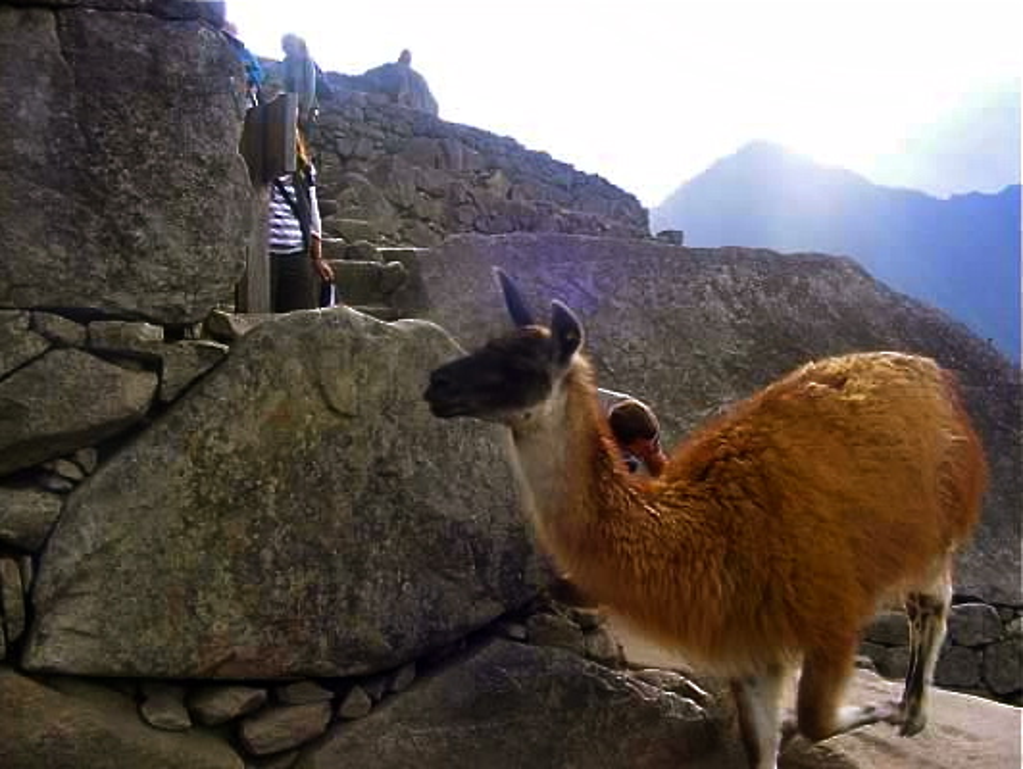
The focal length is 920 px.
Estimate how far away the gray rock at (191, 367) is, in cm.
279.2
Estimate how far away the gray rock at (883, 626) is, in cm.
570.7
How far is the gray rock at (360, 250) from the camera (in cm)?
597.3
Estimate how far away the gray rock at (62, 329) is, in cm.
257.6
